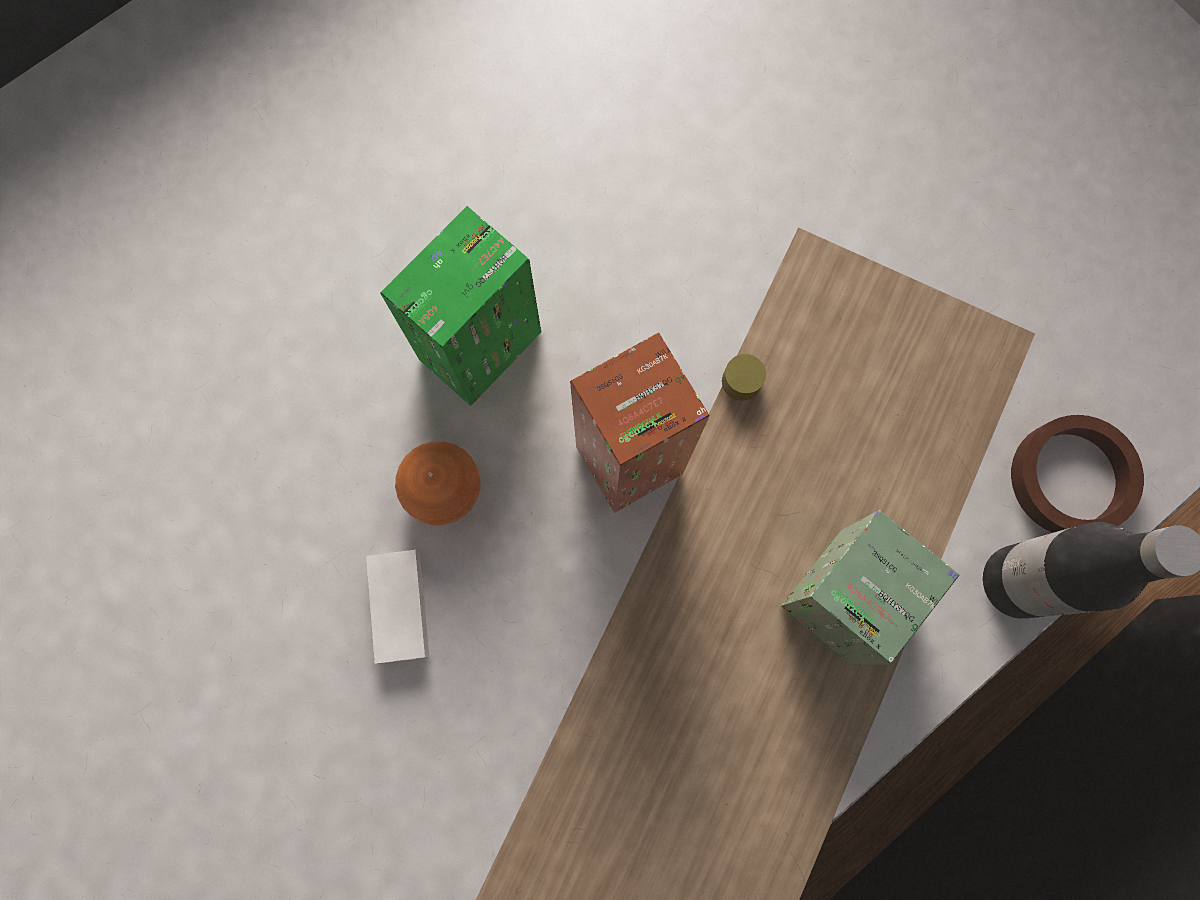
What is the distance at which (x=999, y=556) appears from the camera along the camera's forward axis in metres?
0.799

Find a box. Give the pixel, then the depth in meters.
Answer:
[636, 421], 0.635 meters

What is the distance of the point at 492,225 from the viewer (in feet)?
2.889

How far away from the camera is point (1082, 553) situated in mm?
665

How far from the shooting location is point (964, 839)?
1.453 metres

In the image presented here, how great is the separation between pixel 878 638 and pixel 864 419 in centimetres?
21.9

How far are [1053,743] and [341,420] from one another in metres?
1.224

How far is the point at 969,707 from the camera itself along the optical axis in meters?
1.697

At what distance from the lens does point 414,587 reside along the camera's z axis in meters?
0.794

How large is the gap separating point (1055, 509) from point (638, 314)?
376 mm

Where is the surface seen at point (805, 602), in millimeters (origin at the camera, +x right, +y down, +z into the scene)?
(149, 111, 727)

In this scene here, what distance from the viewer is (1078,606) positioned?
69.0 cm

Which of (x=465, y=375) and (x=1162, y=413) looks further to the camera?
(x=1162, y=413)

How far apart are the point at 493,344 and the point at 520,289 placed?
60 mm

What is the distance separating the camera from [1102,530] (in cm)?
66.8

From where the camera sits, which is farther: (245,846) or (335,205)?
(335,205)

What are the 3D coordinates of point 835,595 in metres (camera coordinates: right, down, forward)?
(0.165, 0.102, 0.700)

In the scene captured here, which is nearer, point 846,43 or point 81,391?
point 81,391
